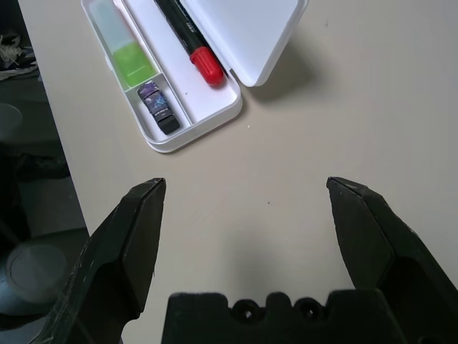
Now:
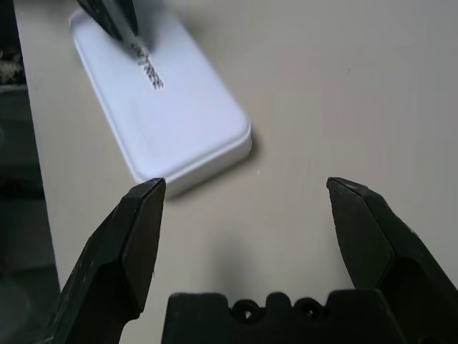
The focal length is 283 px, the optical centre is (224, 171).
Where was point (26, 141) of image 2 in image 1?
[42, 120]
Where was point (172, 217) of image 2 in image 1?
[177, 170]
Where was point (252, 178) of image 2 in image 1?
[244, 133]
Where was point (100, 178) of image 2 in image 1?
[114, 142]
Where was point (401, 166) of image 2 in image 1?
[373, 114]
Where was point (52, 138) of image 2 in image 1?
[69, 111]
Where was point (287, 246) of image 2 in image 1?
[275, 187]
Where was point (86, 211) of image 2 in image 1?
[106, 171]
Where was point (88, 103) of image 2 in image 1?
[97, 78]
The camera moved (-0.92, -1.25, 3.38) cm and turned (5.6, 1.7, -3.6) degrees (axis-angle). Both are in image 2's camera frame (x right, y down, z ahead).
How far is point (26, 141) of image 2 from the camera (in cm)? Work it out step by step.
Same point in image 1: (42, 120)
Lens distortion: small
Corrected for the turn = (42, 120) rotated by (-5.6, -1.7, 3.6) degrees = (35, 136)
Disparity in x = 35 − 26 = 9 px, too small to triangulate
Depth by eye ≈ 40.0 cm
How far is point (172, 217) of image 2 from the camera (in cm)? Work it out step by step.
Same point in image 1: (177, 170)
Lens distortion: small
Corrected for the turn = (177, 170) rotated by (-5.6, -1.7, 3.6) degrees = (167, 195)
Disparity in y = 195 − 217 = -22 px
Pixels from centre = 195 − 171 = 24 px
Depth = (focal length × move down − pixels from centre × move ahead) ÷ disparity = (283 × (-1.25) − 24 × 3.38) ÷ (-22) = (-353.75 − 81.12) ÷ (-22) = -434.87 ÷ (-22) = 19.8 cm
